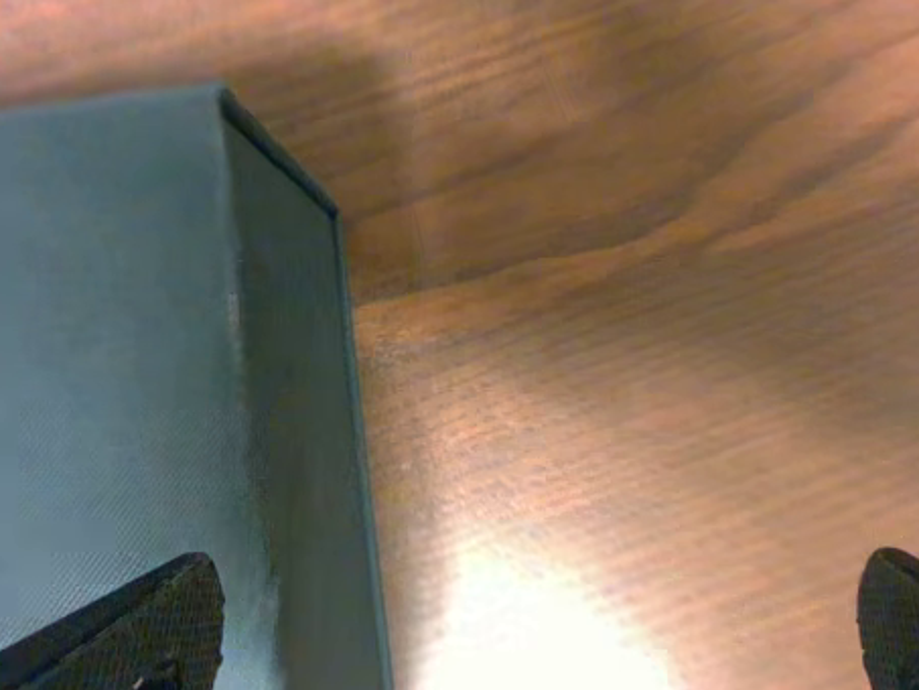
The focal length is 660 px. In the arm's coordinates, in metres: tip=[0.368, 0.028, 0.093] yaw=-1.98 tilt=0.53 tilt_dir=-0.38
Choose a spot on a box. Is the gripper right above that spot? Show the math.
Box: pixel (69, 406)
Going straight down, the gripper lands at: (538, 513)
Offset right in the image ≈ -0.089 m
Offset up in the image ≈ 0.029 m
Image right, in the arm's axes = (cos(yaw), sin(yaw)) = (cos(-1.98), sin(-1.98)) = (-0.398, -0.917)
Image up, in the arm's axes = (-sin(yaw), cos(yaw)) = (0.917, -0.398)
Move = offset right · image right + offset up · image up = -0.089 · (-0.398, -0.917) + 0.029 · (0.917, -0.398) = (0.062, 0.070) m
New position = tip + move = (0.368, 0.028) + (0.062, 0.070) = (0.430, 0.098) m
Length of the move = √(0.062² + 0.070²) = 0.094 m
Lined up (within 0.02 m)? 0.094 ≥ 0.02, so no
